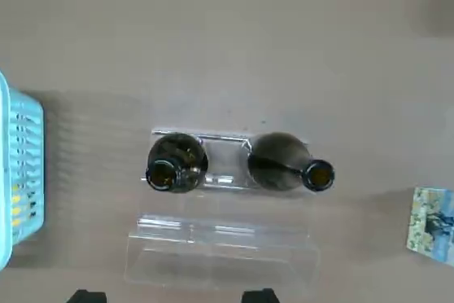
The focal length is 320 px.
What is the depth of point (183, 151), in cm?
34.7
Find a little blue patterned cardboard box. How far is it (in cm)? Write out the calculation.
Location: (431, 226)
Opposite edges: (430, 188), (430, 256)
Size in the image = 256 - 188 = 68 px
Physical size ≈ 12.2 cm
Distance from the camera = focal length × physical size / size in the image = 320 × 12.2 / 68 = 57.4 cm
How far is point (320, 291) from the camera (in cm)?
62.8
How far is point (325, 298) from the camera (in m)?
0.630
